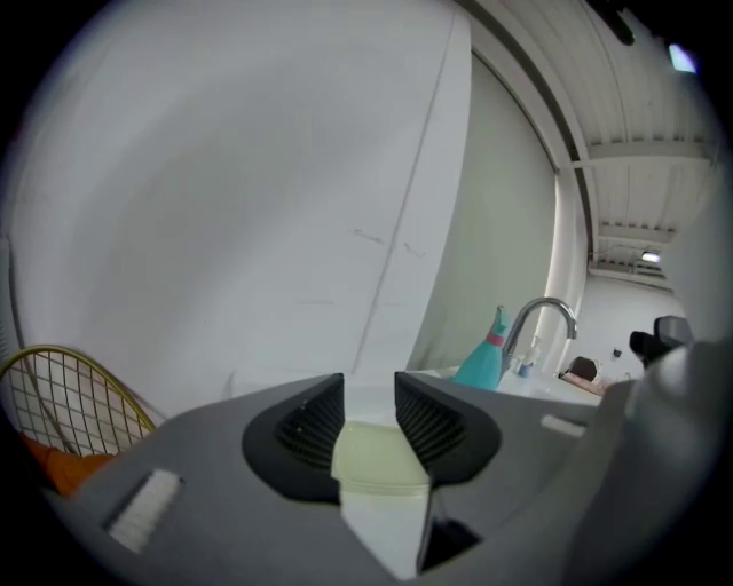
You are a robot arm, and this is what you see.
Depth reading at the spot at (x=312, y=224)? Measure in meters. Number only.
0.184
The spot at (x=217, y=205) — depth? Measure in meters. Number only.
0.136
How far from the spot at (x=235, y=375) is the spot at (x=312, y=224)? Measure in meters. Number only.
0.204
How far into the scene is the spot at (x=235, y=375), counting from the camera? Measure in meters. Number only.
0.167
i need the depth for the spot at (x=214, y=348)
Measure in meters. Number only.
0.161
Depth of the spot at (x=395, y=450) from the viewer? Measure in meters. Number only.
0.146
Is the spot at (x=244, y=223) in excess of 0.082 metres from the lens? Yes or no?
Yes.
